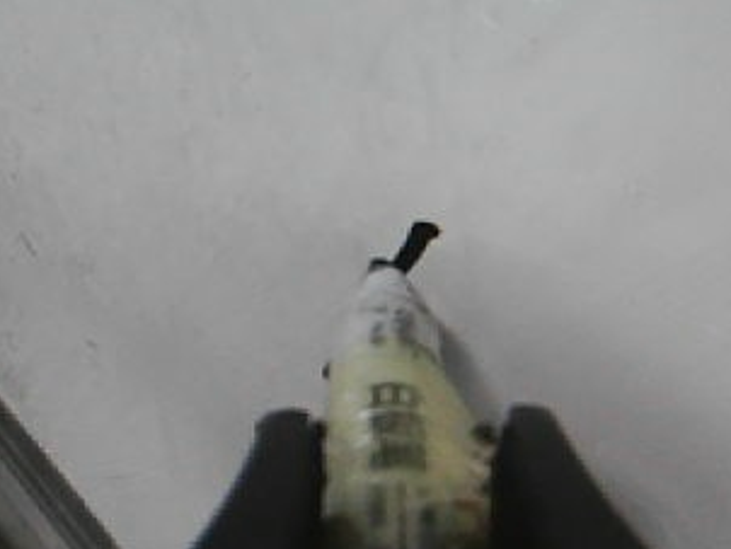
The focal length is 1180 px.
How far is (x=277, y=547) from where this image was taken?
89mm

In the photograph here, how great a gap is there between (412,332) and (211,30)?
12.0cm

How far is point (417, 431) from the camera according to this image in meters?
0.103

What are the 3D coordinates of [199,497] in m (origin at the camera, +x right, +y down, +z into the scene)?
(-0.032, 0.042, 0.234)

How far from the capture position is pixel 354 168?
0.675 feet

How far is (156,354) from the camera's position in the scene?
23.8cm

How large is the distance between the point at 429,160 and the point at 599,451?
5.4cm

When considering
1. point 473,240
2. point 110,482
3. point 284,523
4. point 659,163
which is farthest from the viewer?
point 110,482

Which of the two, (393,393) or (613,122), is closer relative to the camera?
(393,393)

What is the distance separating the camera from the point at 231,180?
0.223m

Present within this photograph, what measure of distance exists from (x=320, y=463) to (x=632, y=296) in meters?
0.086

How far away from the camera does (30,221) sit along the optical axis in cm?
25.9

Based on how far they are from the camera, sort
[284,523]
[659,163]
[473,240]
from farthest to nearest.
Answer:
[473,240], [659,163], [284,523]

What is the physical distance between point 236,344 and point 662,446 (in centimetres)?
8.5

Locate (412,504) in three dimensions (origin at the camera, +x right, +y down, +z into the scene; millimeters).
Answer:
(4, 18, 97)

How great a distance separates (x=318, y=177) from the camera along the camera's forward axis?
0.691 ft

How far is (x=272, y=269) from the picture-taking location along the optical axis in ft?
0.718

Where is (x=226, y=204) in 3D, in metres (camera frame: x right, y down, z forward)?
(-0.026, -0.013, 0.224)

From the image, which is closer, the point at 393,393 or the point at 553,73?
the point at 393,393

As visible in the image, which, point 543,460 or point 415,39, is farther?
point 415,39

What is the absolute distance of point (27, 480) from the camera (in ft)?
0.851

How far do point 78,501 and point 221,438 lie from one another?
43 millimetres
